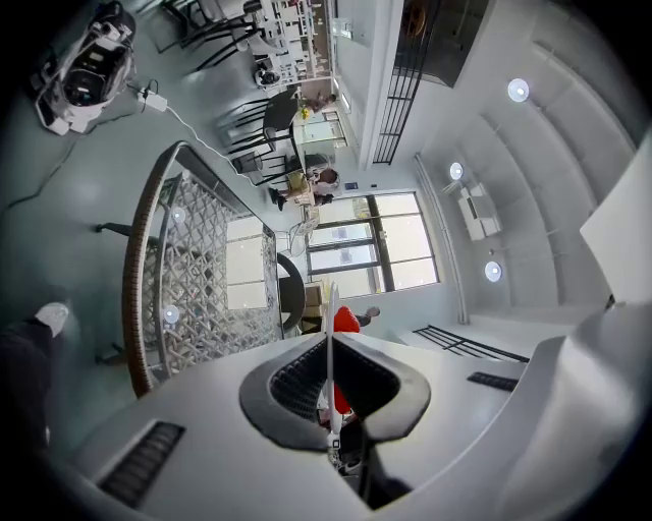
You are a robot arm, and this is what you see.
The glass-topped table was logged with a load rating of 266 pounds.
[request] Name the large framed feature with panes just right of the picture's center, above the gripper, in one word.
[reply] Window
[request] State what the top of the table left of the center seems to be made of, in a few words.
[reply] Clear glass
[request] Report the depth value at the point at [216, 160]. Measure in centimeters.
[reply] 105 centimetres.
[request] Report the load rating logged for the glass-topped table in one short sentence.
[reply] The glass-topped table's load rating is 266 pounds.
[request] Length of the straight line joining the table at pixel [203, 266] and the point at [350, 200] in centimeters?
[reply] 514 centimetres.
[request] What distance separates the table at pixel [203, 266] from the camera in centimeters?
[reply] 29 centimetres.
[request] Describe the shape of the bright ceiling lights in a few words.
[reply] Small and round
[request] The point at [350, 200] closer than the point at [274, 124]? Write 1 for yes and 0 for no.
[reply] 0
